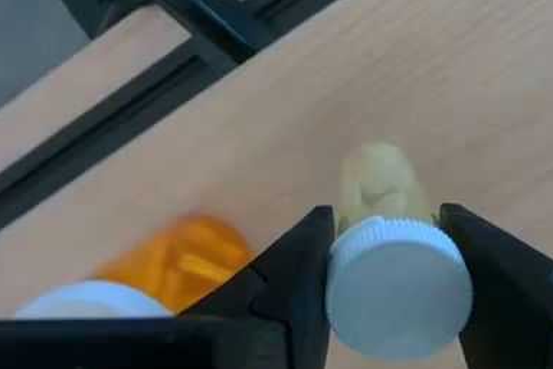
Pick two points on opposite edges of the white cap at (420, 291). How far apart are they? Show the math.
Physical size: about 2.4 cm
Edges: (328, 282), (471, 296)
Apparent size = sqrt((471 - 328)^2 + (296 - 282)^2) = 144 px
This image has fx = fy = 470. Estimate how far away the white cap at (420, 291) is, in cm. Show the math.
Distance = focal length * physical size / apparent size = 470 * 2.4 / 144 = 7.8 cm
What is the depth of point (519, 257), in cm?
7.7
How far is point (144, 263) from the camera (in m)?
0.158
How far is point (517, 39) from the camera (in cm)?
14.2
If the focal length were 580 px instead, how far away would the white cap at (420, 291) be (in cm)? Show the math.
Distance = focal length * physical size / apparent size = 580 * 2.4 / 144 = 9.7 cm
